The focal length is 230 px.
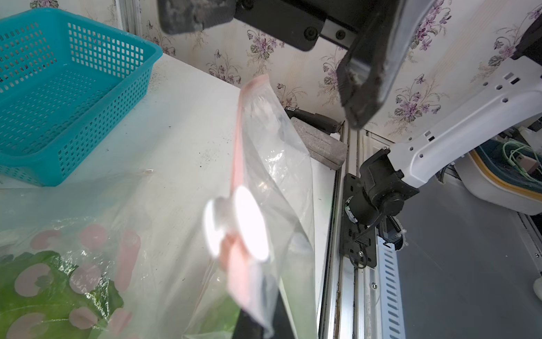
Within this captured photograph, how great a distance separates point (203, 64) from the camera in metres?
0.742

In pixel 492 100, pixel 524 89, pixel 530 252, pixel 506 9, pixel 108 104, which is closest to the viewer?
pixel 524 89

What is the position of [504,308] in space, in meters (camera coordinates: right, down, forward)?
(0.454, 0.252, 0.485)

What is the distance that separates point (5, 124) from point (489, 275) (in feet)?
3.239

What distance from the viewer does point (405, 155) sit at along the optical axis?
0.388 metres

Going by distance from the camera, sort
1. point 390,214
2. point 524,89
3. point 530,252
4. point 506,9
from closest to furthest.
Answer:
1. point 524,89
2. point 390,214
3. point 506,9
4. point 530,252

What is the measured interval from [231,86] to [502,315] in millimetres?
763

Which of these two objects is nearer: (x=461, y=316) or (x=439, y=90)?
(x=461, y=316)

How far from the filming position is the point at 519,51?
0.963 feet

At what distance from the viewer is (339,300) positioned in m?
0.401

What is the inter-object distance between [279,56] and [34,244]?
24.98 inches

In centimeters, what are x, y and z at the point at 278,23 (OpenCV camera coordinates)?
(0.4, -7.9, 12.9)

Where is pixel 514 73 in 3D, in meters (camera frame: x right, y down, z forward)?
(0.303, -0.113, 0.293)

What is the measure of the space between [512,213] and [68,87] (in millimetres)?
1177

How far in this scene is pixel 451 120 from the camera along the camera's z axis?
34.4 cm

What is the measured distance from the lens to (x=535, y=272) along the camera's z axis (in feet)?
1.884

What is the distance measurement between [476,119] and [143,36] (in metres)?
0.881

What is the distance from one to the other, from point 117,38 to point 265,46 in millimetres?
370

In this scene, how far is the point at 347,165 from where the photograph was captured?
0.613 m

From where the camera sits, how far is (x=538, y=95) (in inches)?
10.78

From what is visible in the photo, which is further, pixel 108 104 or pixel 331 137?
pixel 331 137

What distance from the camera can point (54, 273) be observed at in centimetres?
22.2

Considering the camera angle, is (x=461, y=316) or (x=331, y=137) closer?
(x=461, y=316)
